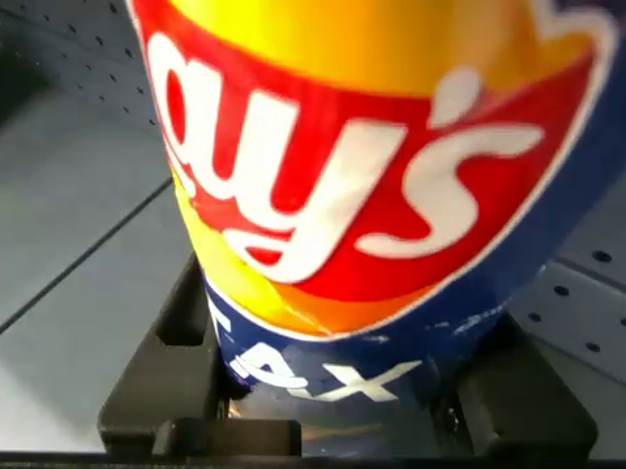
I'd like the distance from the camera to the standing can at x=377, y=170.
0.040 m.
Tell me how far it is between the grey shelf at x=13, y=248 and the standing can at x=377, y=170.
0.251 m.
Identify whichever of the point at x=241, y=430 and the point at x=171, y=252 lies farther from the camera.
The point at x=171, y=252.
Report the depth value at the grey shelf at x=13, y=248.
0.224 m.
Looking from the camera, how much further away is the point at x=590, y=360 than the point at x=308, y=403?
0.116 m.
